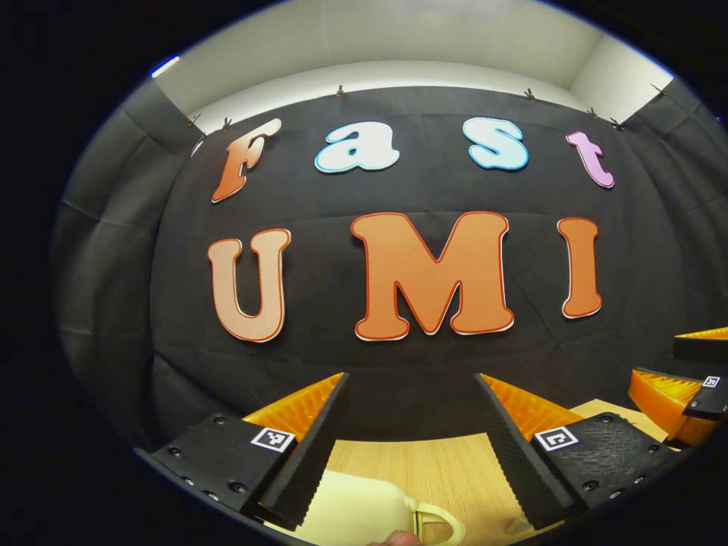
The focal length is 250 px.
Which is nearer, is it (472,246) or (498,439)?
(498,439)

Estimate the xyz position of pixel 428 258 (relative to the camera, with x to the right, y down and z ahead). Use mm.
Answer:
(146, -39, 542)

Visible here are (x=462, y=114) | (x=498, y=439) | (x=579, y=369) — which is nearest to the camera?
(x=498, y=439)

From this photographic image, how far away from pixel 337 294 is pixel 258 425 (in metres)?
0.51

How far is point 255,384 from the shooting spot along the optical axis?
0.58m

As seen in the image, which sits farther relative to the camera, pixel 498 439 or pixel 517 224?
pixel 517 224

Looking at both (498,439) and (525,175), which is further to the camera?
(525,175)

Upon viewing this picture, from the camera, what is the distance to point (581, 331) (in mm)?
433

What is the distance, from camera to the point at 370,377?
550 mm

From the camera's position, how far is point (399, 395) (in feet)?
1.76

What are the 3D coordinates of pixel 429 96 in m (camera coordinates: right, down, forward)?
(0.189, -0.720, 0.626)

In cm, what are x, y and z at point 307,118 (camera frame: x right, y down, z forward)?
(-23.9, -62.7, 69.9)

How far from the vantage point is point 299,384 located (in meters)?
0.57

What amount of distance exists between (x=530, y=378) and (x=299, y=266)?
69.4 centimetres

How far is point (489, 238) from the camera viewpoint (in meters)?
0.53

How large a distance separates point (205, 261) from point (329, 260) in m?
0.43

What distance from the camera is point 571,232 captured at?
1.533 ft

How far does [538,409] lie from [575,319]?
59.8cm

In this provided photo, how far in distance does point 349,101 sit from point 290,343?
930 millimetres

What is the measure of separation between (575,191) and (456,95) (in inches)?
22.80

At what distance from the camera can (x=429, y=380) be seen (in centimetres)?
53.2

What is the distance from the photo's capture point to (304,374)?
569 millimetres

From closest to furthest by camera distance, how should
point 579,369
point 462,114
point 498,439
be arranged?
point 498,439, point 579,369, point 462,114
